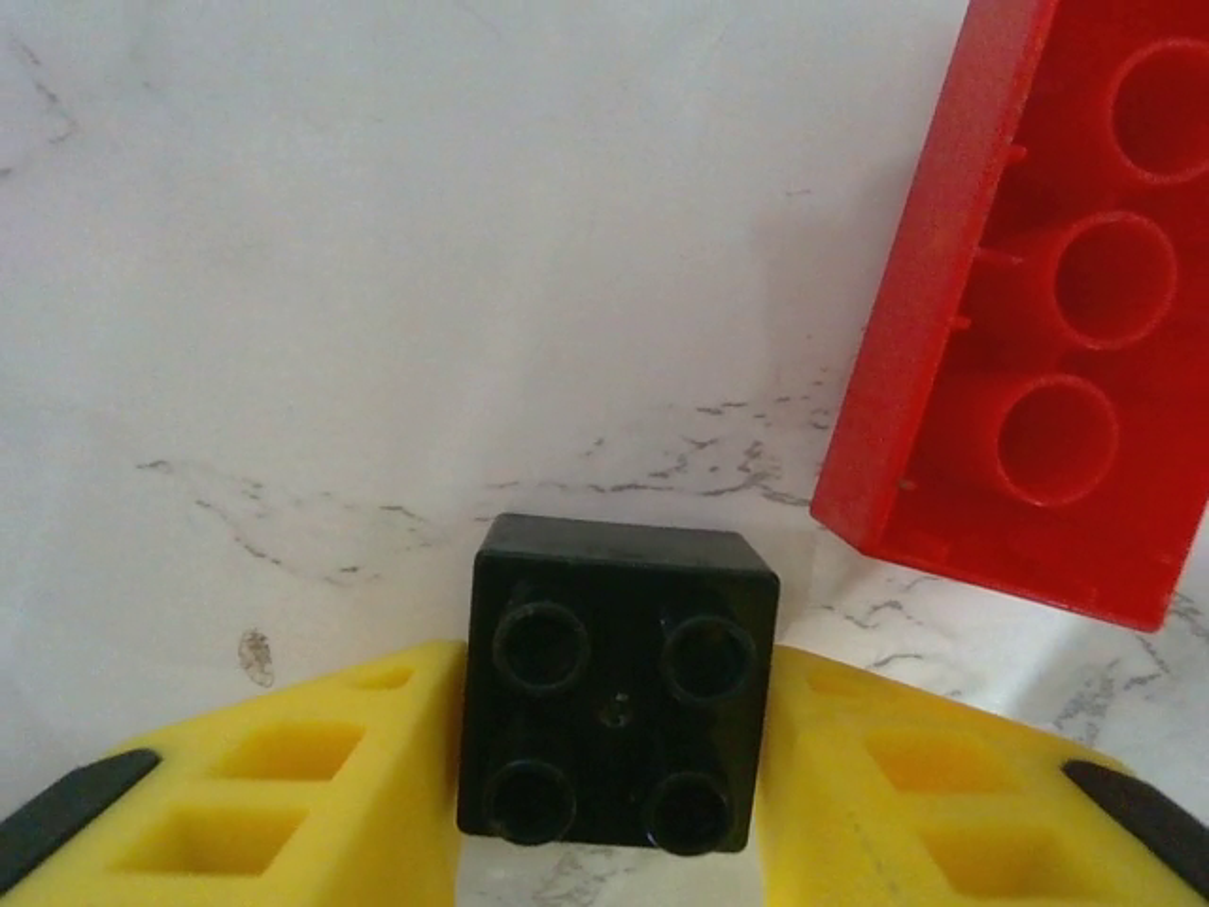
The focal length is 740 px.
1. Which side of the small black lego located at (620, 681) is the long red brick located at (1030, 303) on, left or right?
right
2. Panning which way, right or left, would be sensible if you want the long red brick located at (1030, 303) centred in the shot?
right
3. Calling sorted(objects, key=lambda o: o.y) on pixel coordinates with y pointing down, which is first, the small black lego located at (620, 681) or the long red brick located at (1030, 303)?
the long red brick
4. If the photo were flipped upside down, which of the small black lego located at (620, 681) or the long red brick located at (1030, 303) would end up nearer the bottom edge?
the long red brick
